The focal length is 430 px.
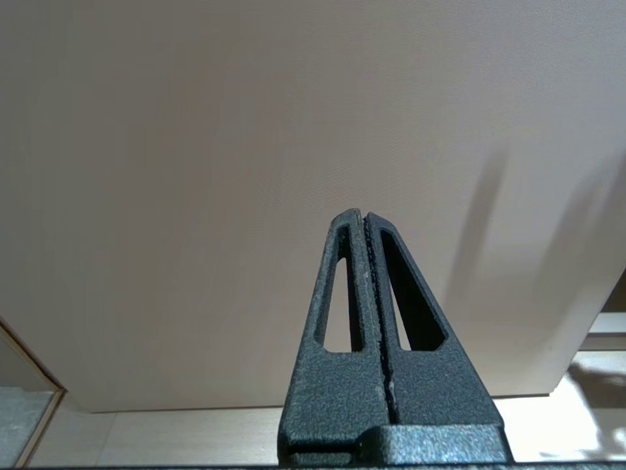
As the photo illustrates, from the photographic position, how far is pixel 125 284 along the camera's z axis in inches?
24.40

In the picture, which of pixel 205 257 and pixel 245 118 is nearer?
pixel 245 118

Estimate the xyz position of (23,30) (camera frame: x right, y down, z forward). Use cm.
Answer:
(-26.9, -19.0, 39.9)

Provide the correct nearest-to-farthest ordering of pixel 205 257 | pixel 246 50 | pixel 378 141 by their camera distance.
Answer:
pixel 246 50
pixel 378 141
pixel 205 257

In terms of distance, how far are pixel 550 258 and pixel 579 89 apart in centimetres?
24.3

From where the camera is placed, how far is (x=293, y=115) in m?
0.447

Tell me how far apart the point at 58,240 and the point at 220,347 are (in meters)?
0.296

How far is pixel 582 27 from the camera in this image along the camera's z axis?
1.270 feet

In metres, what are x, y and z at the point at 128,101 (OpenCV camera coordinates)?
(-0.191, -0.138, 0.441)

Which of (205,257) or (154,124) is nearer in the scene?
(154,124)

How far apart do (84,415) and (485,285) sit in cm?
81.7

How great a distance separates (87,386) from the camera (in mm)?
807

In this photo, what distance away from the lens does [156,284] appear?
61.7 cm

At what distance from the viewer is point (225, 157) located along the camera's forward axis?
481 millimetres

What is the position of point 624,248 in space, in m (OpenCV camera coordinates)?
(0.424, 0.018, 0.565)

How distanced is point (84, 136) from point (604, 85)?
549mm

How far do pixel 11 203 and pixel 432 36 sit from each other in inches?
20.61

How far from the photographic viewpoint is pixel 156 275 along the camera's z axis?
60.5 cm

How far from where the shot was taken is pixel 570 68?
412 millimetres

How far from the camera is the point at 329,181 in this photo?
0.500 m

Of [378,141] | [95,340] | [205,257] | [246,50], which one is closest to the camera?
[246,50]

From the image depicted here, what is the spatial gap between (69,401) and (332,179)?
78.0 cm

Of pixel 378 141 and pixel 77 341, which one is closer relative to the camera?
pixel 378 141
